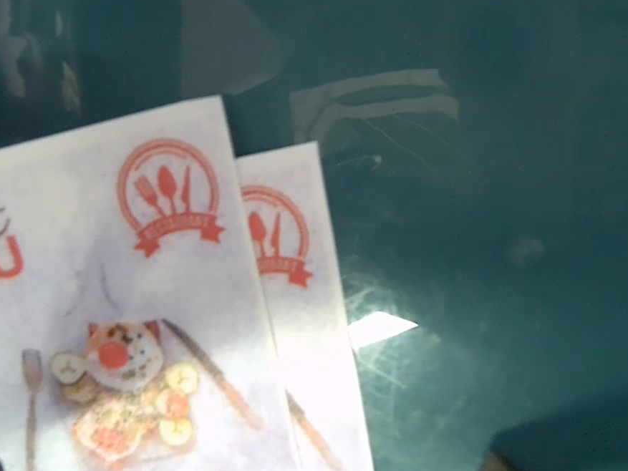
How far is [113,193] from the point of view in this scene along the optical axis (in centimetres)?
8.7

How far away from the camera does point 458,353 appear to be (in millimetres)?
96

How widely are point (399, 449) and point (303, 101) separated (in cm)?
7.0

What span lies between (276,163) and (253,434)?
0.054 metres

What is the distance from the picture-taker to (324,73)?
8.7cm

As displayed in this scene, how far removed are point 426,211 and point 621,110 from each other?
0.101 ft

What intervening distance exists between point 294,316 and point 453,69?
51mm

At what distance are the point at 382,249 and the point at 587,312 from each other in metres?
0.034

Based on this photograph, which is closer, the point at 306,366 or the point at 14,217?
the point at 14,217

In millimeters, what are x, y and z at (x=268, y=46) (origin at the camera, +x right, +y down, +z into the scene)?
(-9, -33, 88)

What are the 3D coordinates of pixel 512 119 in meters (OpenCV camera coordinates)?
(0.031, -0.017, 0.081)

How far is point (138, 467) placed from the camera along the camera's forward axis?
97mm

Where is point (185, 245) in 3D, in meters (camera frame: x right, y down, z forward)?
(-0.026, 0.002, 0.093)

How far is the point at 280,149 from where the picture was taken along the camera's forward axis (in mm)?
92

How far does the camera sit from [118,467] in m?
0.096

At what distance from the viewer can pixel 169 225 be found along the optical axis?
9.1cm

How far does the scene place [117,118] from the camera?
3.60 inches

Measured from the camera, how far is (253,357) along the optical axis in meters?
0.099

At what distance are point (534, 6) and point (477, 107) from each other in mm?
15
